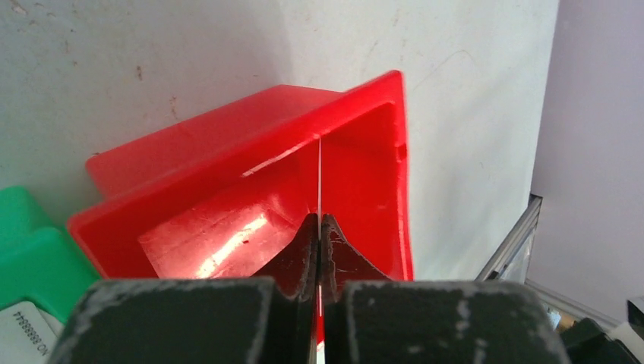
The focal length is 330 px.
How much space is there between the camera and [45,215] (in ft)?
0.417

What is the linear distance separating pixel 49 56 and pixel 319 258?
0.396ft

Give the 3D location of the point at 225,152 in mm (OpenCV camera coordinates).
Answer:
(-27, -9, 89)

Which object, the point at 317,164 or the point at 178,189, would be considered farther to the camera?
the point at 317,164

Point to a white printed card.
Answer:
[23, 334]

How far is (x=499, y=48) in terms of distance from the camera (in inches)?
13.94

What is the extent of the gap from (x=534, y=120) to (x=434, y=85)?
0.321 m

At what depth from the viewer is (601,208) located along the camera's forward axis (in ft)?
2.039

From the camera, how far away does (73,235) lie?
0.071m

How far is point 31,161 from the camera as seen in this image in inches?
4.79

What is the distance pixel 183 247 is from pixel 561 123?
2.189ft

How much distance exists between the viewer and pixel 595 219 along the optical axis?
642 millimetres

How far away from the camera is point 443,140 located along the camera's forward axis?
12.89 inches

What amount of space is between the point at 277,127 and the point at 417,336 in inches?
3.08

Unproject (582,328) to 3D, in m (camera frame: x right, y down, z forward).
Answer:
(0.282, 0.159, 0.353)

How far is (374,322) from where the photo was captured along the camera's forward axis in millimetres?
31

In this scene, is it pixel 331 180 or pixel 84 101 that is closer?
pixel 84 101

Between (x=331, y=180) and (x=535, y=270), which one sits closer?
(x=331, y=180)

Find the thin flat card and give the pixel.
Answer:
(320, 171)

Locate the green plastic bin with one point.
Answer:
[30,250]
